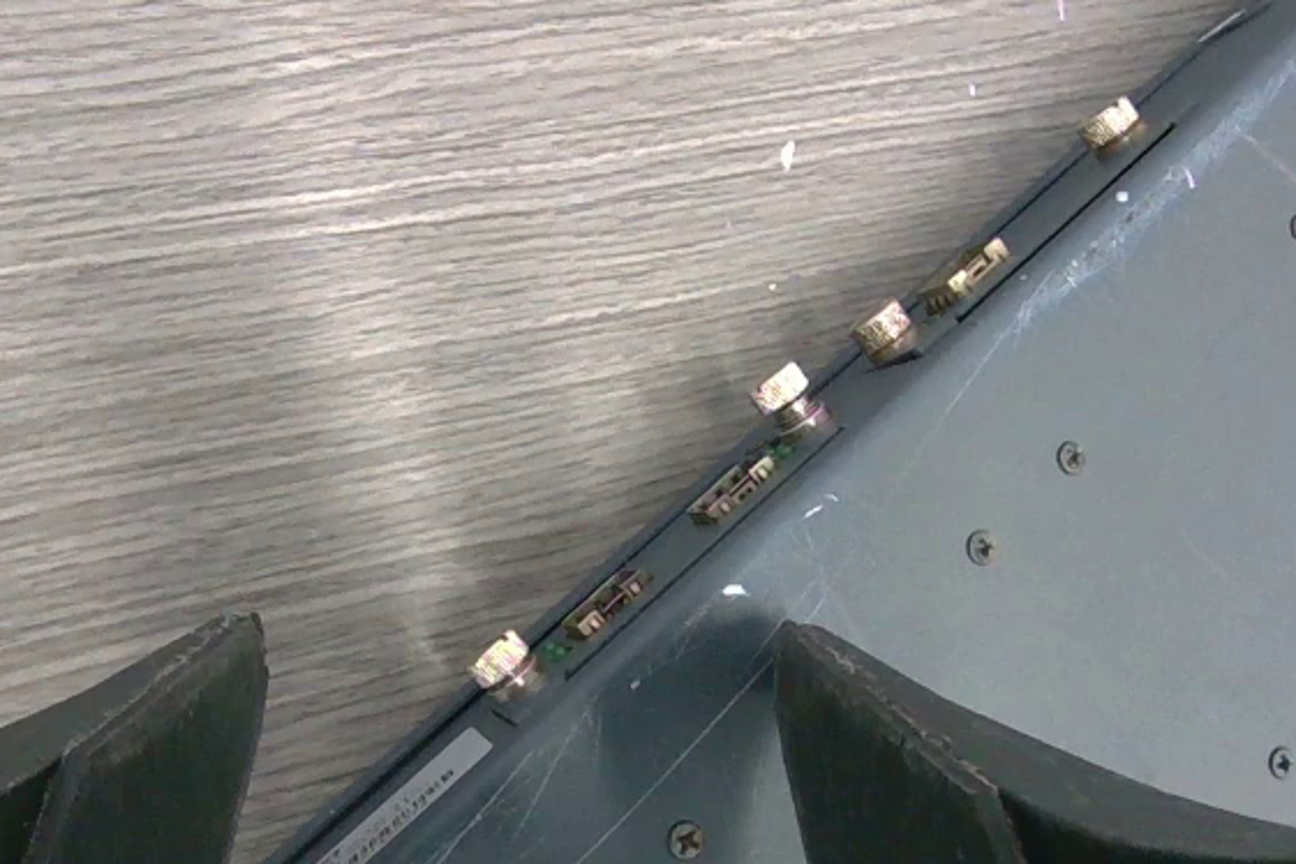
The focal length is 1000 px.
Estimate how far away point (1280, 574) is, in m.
0.18
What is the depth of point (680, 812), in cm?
14.8
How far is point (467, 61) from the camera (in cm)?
19.0
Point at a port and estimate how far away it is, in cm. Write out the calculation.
Pixel: (617, 592)
Endpoints: (569, 636), (642, 573)
Apparent size = √((642 - 569)² + (636 - 573)²) = 96 px
Physical size ≈ 1.7 cm
Distance from the camera = focal length · physical size / apparent size = 1000 · 1.7 / 96 = 17.7 cm
